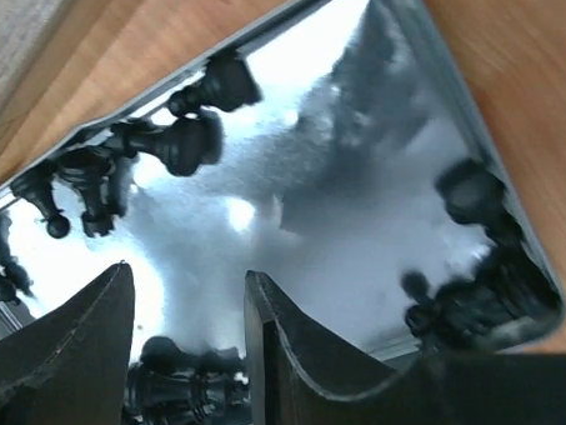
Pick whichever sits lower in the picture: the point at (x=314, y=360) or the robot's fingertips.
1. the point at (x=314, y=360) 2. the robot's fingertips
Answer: 1
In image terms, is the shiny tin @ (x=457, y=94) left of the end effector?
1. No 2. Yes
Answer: 1
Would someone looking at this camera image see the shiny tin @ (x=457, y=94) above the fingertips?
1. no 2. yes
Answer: 2
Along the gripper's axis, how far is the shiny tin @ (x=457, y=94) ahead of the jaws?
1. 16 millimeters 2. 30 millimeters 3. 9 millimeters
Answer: 2
